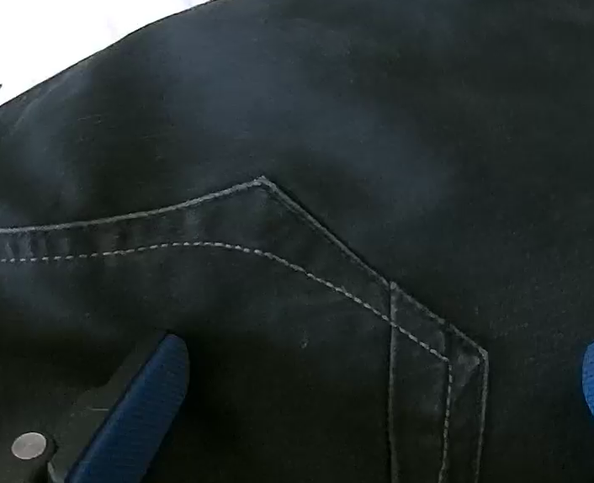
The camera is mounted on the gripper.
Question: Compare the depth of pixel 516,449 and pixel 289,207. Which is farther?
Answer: pixel 289,207

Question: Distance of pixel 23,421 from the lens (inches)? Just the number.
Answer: 4.4

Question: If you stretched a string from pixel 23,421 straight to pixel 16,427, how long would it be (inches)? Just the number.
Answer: 0.1

